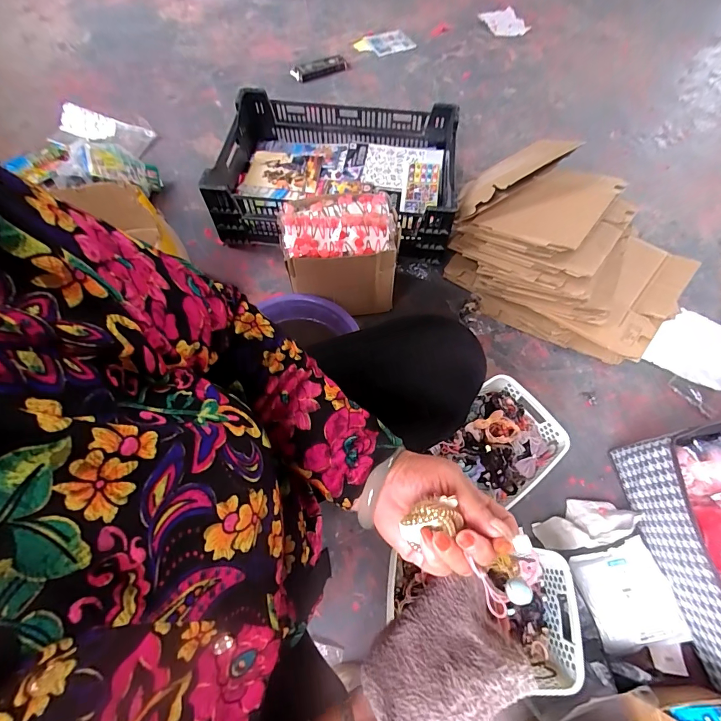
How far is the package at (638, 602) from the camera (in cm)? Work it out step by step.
Edges: (634, 536), (681, 643)
Physical size ~ 20.6 cm
Apparent size = sqrt((681 - 634)**2 + (643 - 536)**2) = 117 px
Focal length ~ 390 px
Distance from the camera = focal length * physical size / apparent size = 390 * 20.6 / 117 = 68.7 cm
